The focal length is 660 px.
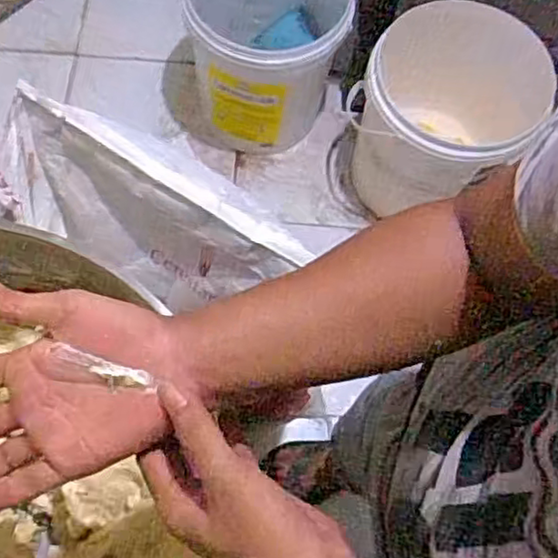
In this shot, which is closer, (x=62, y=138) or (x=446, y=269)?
(x=446, y=269)

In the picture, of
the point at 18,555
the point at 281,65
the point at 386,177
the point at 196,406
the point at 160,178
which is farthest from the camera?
the point at 386,177

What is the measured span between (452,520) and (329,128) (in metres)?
1.340

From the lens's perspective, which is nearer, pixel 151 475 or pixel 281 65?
pixel 151 475

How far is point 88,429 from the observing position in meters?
0.347

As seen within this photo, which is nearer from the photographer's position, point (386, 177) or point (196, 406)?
point (196, 406)

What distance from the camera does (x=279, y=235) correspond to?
667 millimetres

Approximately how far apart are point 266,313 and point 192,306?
0.452m

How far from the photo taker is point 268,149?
5.179 ft

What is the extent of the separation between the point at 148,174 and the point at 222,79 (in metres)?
0.676

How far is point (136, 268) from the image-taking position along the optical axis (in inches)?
31.76

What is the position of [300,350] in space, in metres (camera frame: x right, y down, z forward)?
(0.012, 0.039, 0.360)

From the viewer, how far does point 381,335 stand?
1.185 ft

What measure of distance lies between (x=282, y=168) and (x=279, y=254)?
95.1 centimetres

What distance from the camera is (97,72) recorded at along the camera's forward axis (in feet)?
5.278

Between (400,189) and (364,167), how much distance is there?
10.3 centimetres

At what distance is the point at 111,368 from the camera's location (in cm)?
34.4

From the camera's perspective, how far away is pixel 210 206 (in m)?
0.670

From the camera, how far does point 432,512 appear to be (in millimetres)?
380

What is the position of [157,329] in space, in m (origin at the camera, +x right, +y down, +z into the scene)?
(-0.066, 0.028, 0.355)

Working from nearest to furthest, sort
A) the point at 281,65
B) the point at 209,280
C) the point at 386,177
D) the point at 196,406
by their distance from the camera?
1. the point at 196,406
2. the point at 209,280
3. the point at 281,65
4. the point at 386,177

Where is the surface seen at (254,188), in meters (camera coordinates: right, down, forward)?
(-0.059, -0.216, 1.563)

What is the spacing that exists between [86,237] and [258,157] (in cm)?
83.4
